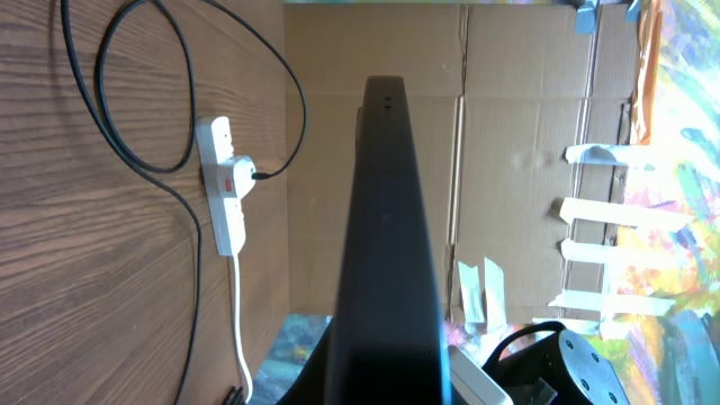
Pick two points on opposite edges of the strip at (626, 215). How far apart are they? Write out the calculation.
Real size ≈ 33.8 cm
Opposite edges: (561, 210), (691, 220)
Size in pixels = √((691 − 561)² + (220 − 210)²) = 130 px
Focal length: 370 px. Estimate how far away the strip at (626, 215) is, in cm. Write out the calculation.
Depth = focal length × real size ÷ size in pixels = 370 × 33.8 ÷ 130 = 96.2 cm
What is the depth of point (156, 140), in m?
0.39
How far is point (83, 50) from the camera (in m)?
0.29
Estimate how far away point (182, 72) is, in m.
0.44
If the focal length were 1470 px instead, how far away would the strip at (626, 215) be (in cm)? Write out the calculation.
Depth = focal length × real size ÷ size in pixels = 1470 × 33.8 ÷ 130 = 382.2 cm
